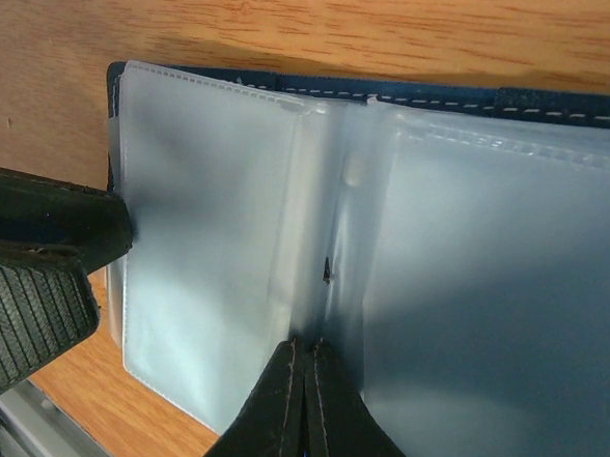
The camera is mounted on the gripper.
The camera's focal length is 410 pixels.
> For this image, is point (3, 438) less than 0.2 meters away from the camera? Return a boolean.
false
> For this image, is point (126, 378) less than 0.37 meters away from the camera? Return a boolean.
true
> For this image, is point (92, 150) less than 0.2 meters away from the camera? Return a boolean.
true
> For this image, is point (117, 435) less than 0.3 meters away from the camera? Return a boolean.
true
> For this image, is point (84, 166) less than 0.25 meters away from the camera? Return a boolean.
true
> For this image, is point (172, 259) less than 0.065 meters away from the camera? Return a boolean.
false
